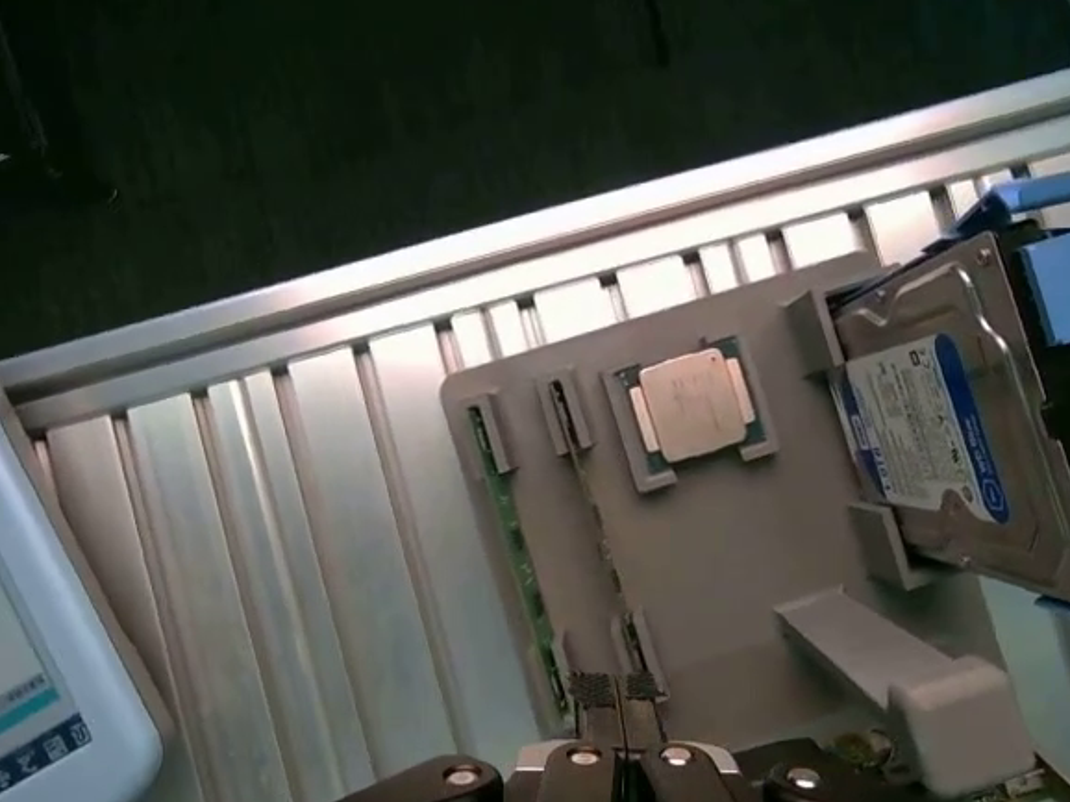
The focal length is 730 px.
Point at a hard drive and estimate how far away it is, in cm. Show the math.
Pixel: (982, 391)
Edges: (954, 245), (1027, 586)
Span in pixels = √((1027 − 954)² + (586 − 245)²) = 349 px
Actual span ≈ 10.1 cm
Distance from the camera = focal length × actual span ÷ span in pixels = 730 × 10.1 ÷ 349 = 21.1 cm
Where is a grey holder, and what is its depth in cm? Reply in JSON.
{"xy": [954, 715], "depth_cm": 18.7}
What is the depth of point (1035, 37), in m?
1.218
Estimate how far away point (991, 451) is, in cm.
20.8
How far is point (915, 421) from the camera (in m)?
0.249
